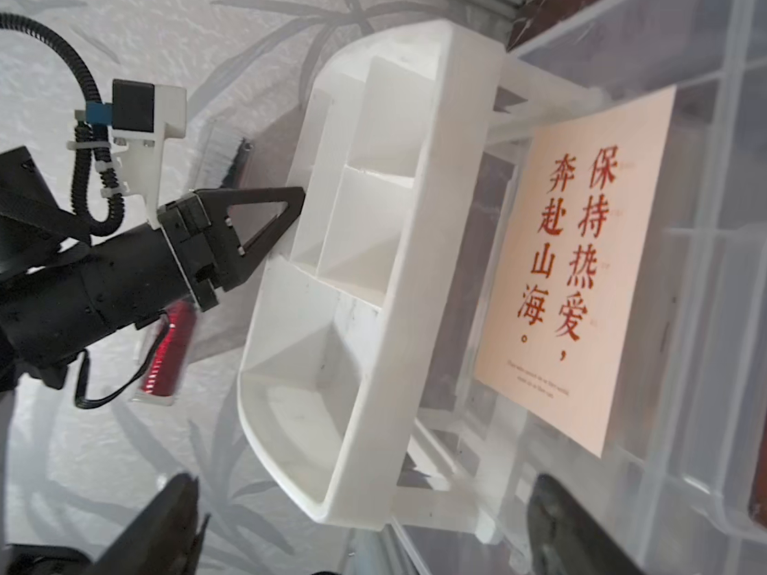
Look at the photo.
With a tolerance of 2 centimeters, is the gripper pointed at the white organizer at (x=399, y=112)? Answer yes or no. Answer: No
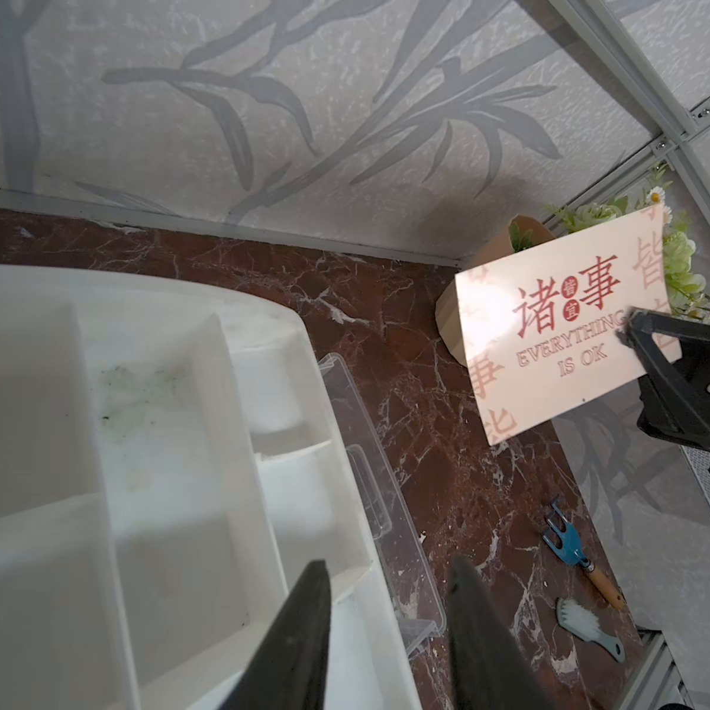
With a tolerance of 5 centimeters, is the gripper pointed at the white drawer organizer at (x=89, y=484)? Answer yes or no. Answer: No
